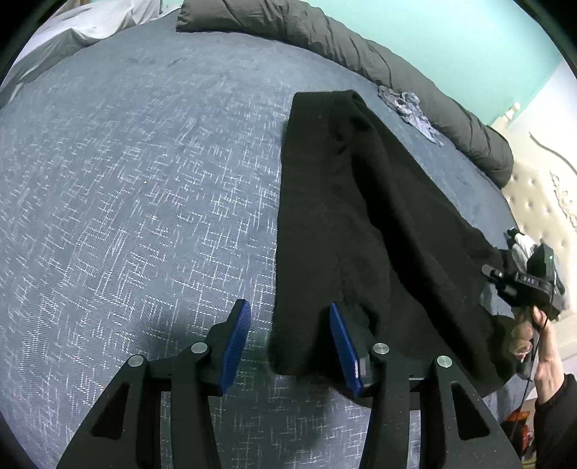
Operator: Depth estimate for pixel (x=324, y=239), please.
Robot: around 7.0 inches
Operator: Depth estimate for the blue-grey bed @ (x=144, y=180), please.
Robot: around 5.9 inches
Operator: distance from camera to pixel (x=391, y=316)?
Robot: around 6.8 inches
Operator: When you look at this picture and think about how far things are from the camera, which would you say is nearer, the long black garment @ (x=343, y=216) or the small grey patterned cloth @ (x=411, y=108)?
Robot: the long black garment
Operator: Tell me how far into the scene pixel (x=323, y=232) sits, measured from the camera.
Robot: around 7.1 inches
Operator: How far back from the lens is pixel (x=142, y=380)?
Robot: around 2.1 inches
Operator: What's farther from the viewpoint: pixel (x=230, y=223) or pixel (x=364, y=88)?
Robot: pixel (x=364, y=88)
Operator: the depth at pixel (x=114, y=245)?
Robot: around 4.7 inches
